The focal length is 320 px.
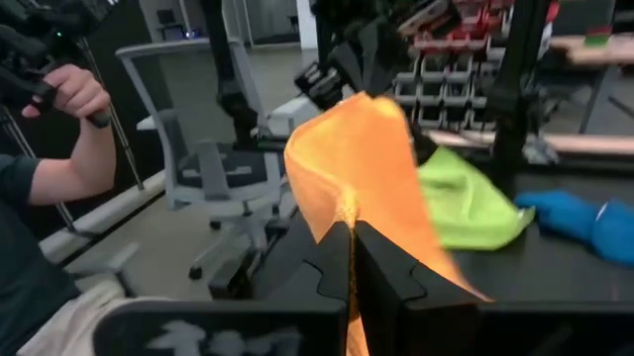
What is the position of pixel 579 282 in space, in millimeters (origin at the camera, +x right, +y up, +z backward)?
(317, -125, -388)

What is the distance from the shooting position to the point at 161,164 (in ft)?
8.524

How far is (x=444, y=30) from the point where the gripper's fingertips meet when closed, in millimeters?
299

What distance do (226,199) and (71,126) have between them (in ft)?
4.725

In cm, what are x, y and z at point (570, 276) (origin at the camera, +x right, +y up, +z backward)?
(31.3, -12.1, -39.6)

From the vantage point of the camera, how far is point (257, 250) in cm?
47.8

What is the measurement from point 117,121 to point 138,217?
695 mm

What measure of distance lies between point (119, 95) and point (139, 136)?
1.060 ft

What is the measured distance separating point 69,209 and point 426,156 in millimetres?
2325

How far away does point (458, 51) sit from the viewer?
1807mm

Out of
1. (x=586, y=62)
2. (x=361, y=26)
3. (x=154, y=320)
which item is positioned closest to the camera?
(x=154, y=320)

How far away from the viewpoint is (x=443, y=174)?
591 millimetres

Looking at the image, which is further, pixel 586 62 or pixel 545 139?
pixel 586 62

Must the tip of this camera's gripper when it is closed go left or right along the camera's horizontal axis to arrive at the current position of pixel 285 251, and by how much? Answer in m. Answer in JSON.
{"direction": "left", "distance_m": 0.060}

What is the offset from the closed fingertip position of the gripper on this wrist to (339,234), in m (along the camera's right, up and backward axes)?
(-0.005, 0.003, 0.017)

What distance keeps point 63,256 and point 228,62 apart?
6.132 feet

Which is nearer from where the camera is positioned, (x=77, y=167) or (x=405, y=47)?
(x=405, y=47)

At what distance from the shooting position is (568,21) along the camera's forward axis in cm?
244.9

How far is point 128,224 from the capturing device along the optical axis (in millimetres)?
2089

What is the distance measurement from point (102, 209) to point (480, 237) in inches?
95.04

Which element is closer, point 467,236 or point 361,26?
point 361,26

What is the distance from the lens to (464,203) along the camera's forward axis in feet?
1.697

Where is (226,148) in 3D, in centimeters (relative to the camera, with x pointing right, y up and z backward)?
(-37.2, 12.4, -129.6)

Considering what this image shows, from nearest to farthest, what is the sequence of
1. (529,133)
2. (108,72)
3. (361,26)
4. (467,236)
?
(361,26) < (467,236) < (529,133) < (108,72)

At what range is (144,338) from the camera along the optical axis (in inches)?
1.43

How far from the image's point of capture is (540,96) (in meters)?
0.582

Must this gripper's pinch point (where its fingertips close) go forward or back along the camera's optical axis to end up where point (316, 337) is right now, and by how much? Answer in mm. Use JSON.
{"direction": "back", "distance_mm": 73}
